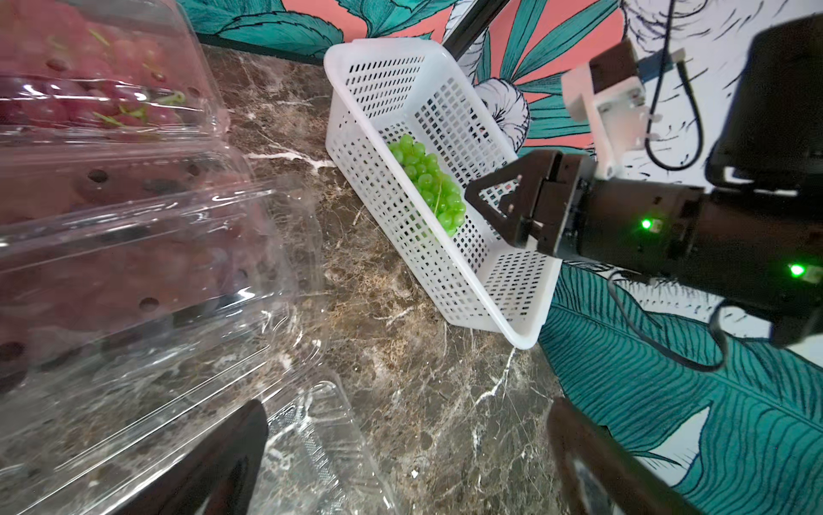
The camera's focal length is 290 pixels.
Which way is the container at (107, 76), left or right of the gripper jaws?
Left
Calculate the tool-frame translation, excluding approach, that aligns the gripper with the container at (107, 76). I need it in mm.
207 mm to the left; 98 mm up
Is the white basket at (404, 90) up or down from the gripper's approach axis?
Up
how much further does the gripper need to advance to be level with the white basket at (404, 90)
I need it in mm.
403 mm
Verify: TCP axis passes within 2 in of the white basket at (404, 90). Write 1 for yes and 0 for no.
0
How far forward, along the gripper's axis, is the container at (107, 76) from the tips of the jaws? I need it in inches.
6.6 in
